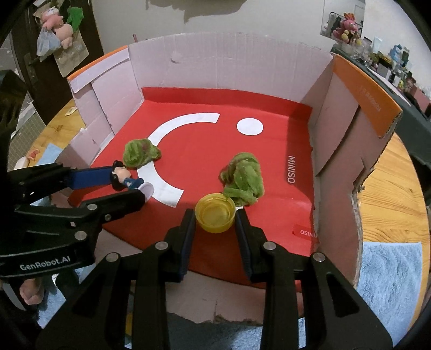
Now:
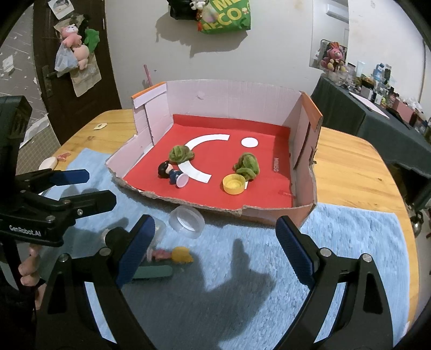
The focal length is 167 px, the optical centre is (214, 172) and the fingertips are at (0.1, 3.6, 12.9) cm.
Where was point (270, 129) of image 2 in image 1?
[281, 106]
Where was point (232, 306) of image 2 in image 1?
out of view
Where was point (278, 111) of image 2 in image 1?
[295, 79]
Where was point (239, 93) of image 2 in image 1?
[234, 50]
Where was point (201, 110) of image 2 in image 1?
[179, 79]
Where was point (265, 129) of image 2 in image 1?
[274, 105]
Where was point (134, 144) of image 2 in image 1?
[84, 140]
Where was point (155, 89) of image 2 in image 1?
[107, 59]
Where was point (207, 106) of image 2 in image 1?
[187, 73]
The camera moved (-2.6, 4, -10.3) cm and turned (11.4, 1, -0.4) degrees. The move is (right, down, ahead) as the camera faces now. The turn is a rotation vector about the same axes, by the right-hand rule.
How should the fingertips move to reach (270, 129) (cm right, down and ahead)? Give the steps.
Same point in image 1: (281, 106)
Lens distortion: too large to triangulate
Estimated depth ≈ 30.3 cm
Right of the camera ≈ 10.9 cm
Down from the camera ≈ -8.3 cm
Offset = (right, down, depth) - fingertips = (10.9, -8.3, 30.3) - (0.1, 3.6, 12.9) = (10.8, -11.9, 17.4) cm
Between the fingers? no
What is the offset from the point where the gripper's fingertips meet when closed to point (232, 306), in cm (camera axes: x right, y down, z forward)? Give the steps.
Same point in image 1: out of view, so can't triangulate
Estimated depth ≈ 11.9 cm
Right of the camera ≈ 1.8 cm
Down from the camera ≈ 12.7 cm
Offset = (right, down, depth) - fingertips = (1.8, 12.7, 11.9) - (0.1, 3.6, 12.9) = (1.7, 9.1, -1.0) cm
Between the fingers? no
